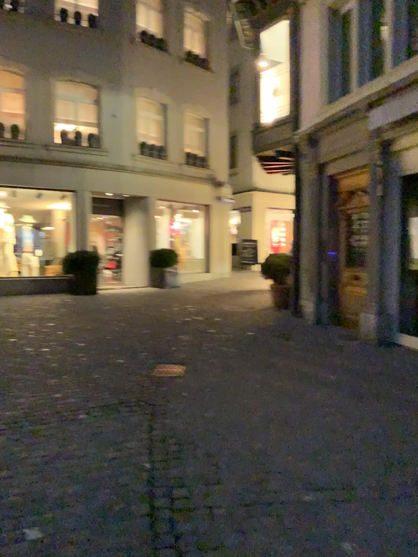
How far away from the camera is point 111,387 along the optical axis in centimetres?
428

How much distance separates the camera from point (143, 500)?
241 centimetres

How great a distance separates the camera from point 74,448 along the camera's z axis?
299 cm

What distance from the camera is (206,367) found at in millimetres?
4984

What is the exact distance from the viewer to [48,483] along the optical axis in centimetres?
255

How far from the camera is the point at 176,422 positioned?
3.47m

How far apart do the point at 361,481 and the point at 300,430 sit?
0.75 metres

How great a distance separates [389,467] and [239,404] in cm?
138

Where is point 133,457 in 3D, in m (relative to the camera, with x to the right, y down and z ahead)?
(-0.47, 1.16, 2.90)

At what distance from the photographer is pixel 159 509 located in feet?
7.67

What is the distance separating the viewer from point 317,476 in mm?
2631

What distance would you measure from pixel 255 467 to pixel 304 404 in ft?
3.85

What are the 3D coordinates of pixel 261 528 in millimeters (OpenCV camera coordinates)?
(249, 1204, 2170)

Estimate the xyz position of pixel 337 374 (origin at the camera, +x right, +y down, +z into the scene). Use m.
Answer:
(1.28, 1.01, 4.59)

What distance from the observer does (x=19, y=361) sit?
4.98 meters
